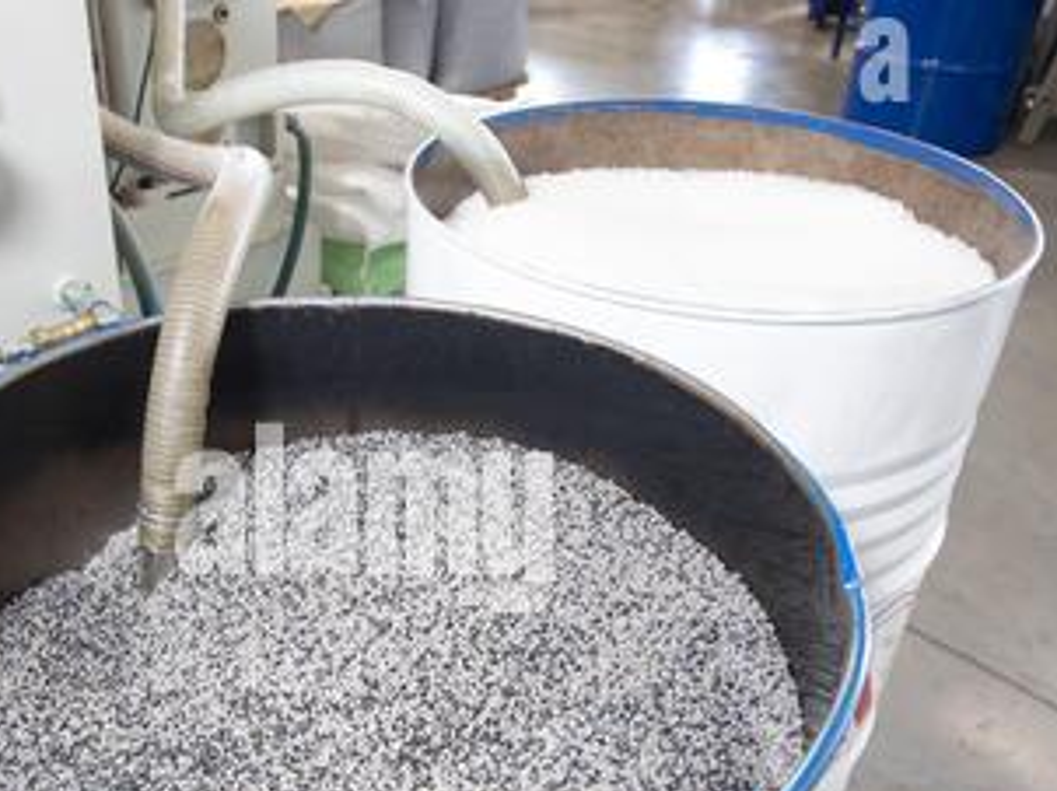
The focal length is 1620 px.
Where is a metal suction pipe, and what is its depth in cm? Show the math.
Position in the image: (190, 316)
Edge pixels: (152, 586), (208, 145)
Size in the image = √((208 − 152)² + (586 − 145)²) = 445 px
Real size ≈ 31.0 cm
Distance = focal length × real size ÷ size in the image = 1620 × 31.0 ÷ 445 = 112.9 cm
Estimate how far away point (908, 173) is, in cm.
133.2
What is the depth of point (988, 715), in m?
1.880
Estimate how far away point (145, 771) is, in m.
1.065
